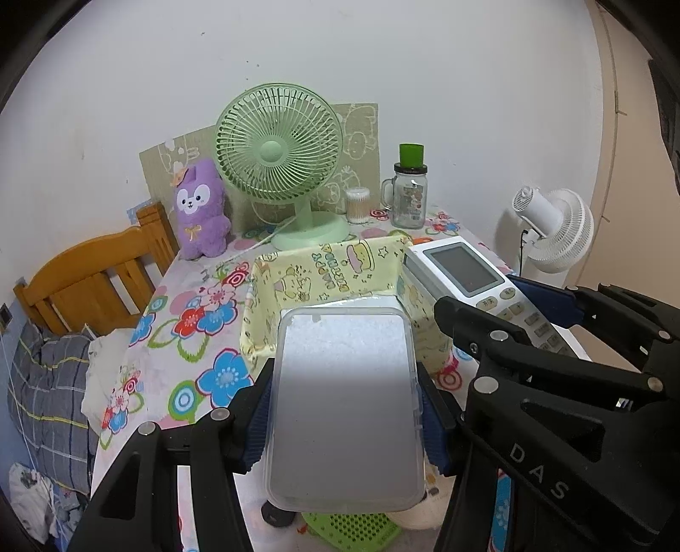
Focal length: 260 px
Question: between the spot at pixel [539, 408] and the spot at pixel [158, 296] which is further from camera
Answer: spot at pixel [158, 296]

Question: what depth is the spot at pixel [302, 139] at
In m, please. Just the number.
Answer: 0.335

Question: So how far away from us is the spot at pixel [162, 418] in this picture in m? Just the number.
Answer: 0.238

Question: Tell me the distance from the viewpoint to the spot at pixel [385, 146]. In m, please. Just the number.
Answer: 0.561

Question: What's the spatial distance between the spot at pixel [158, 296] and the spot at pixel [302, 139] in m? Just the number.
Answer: 0.402

